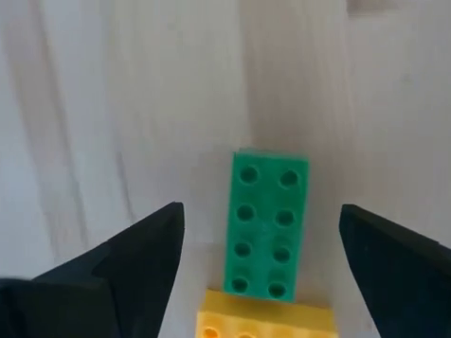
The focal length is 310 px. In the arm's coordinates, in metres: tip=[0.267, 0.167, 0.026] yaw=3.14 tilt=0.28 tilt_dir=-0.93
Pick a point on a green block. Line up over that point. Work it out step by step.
Green block: at (264, 222)
Where the gripper would land: (267, 207)
Error right in the picture ≈ 0.000 m
Error up in the picture ≈ -0.007 m
Picture right, in the arm's axes = (cos(yaw), sin(yaw)) = (cos(3.14), sin(3.14)) = (-1.000, 0.002)
Picture up, in the arm's axes = (-sin(yaw), cos(yaw)) = (-0.002, -1.000)
Move = error right × picture right + error up × picture up = 0.000 × (-1.000, 0.002) + (-0.007) × (-0.002, -1.000) = (0.000, 0.007) m
New position = tip + move = (0.267, 0.167) + (0.000, 0.007) = (0.267, 0.174) m
Length of the move = √(0.000² + 0.007²) = 0.007 m
Lined up before moving (within 0.02 m)? 0.007 < 0.02, so yes
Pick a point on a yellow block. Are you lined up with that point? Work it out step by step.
Yellow block: at (264, 317)
Where the gripper would land: (267, 207)
Error right in the picture ≈ 0.000 m
Error up in the picture ≈ -0.053 m
Picture right, in the arm's axes = (cos(yaw), sin(yaw)) = (cos(3.14), sin(3.14)) = (-1.000, 0.002)
Picture up, in the arm's axes = (-sin(yaw), cos(yaw)) = (-0.002, -1.000)
Move = error right × picture right + error up × picture up = 0.000 × (-1.000, 0.002) + (-0.053) × (-0.002, -1.000) = (0.000, 0.053) m
New position = tip + move = (0.267, 0.167) + (0.000, 0.053) = (0.267, 0.220) m
Length of the move = √(0.000² + 0.053²) = 0.053 m
Lined up (within 0.02 m)? 0.053 ≥ 0.02, so no
